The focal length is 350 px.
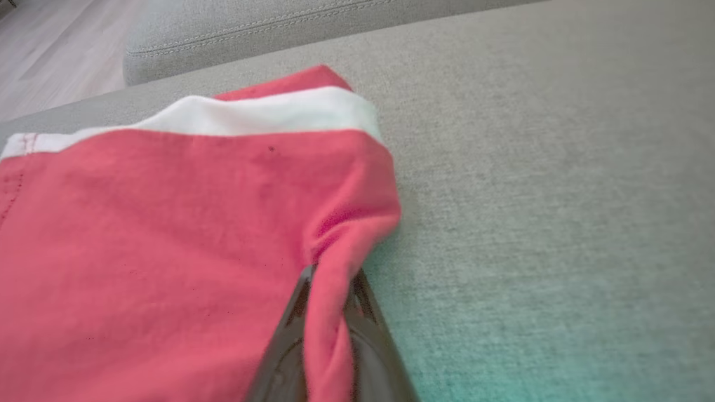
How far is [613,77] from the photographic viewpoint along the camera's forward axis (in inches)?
6.70

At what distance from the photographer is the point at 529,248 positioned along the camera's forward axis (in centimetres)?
11.0

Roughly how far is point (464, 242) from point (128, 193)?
116 millimetres

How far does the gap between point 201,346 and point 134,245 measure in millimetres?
44

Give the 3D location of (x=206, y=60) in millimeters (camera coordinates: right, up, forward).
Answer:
(-176, 163, 412)

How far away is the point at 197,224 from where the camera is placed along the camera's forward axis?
117 mm

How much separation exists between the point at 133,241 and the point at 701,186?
0.192 metres

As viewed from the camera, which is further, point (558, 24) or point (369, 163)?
point (558, 24)

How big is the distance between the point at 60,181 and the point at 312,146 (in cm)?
9.3

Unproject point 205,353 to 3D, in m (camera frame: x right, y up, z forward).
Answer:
(-0.044, -0.044, 0.092)

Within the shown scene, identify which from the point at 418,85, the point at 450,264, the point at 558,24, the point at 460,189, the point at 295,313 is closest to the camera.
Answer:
the point at 295,313

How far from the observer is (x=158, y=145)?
0.123m

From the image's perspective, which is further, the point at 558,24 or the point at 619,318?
the point at 558,24

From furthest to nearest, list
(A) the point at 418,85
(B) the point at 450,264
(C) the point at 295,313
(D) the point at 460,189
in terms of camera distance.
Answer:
1. (A) the point at 418,85
2. (D) the point at 460,189
3. (B) the point at 450,264
4. (C) the point at 295,313

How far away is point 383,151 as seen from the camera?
0.404ft

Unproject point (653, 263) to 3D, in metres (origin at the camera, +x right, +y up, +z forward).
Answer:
(0.086, -0.018, 0.103)

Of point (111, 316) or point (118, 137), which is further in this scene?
point (118, 137)

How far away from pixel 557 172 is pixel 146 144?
0.147 metres

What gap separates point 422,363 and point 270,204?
2.78 inches

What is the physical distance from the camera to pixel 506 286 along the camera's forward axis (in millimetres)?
102

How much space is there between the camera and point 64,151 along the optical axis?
0.125 metres

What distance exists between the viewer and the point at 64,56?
1.360 m

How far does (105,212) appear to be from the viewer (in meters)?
0.114
